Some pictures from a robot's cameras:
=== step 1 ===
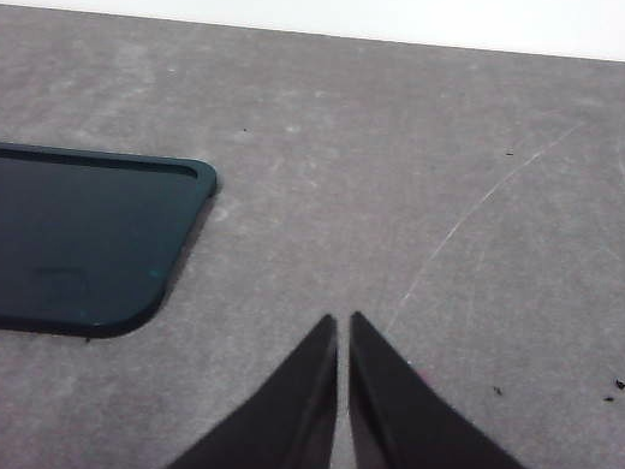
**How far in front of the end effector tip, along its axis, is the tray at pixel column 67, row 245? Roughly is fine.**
176 mm

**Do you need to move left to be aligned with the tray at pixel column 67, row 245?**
Yes

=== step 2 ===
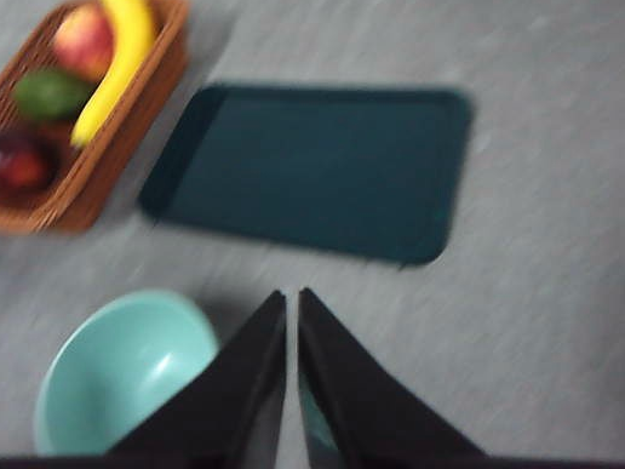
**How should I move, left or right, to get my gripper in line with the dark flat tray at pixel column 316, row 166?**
Right

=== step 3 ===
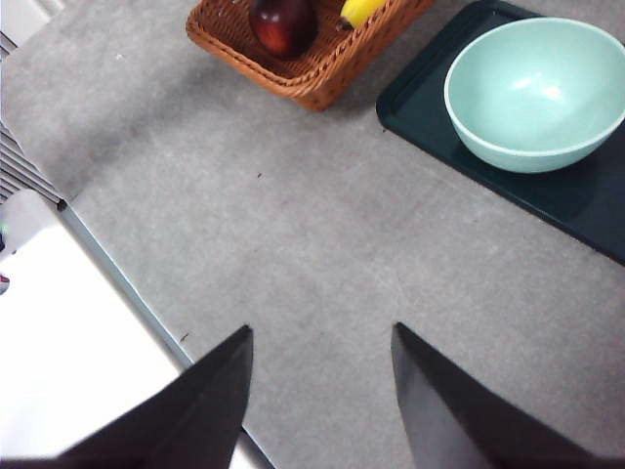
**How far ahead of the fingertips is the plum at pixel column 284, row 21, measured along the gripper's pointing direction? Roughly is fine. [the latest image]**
351 mm

